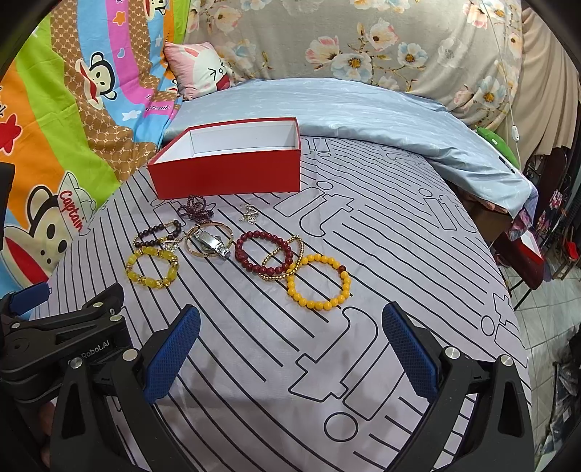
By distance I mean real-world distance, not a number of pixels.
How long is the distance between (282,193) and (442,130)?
0.709 m

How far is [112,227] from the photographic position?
0.888 ft

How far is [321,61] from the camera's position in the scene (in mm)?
894

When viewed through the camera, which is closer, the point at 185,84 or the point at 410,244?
the point at 410,244

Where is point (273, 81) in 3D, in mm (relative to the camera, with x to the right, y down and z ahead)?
(-91, -848, 944)

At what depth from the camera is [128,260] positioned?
22.8 cm

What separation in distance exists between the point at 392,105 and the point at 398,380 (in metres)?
1.001

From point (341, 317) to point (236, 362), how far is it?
0.099 metres

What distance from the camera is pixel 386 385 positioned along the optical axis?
14.3 centimetres

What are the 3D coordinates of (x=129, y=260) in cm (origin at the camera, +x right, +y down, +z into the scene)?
(-20.2, 1.9, 22.8)

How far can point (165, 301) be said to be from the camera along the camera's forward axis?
0.197 m

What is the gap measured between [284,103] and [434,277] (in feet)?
2.172

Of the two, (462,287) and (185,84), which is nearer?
(462,287)

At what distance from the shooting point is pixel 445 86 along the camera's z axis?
0.769 meters

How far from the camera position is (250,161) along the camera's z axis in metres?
0.277

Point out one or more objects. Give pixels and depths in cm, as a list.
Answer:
- silver watch (210,241): 23.1 cm
- empty red box (228,174): 29.0 cm
- light blue quilt (344,109): 58.9 cm
- pink pillow (199,68): 74.2 cm

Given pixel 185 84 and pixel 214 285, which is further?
pixel 185 84

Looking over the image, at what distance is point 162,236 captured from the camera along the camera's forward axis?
26.1 cm
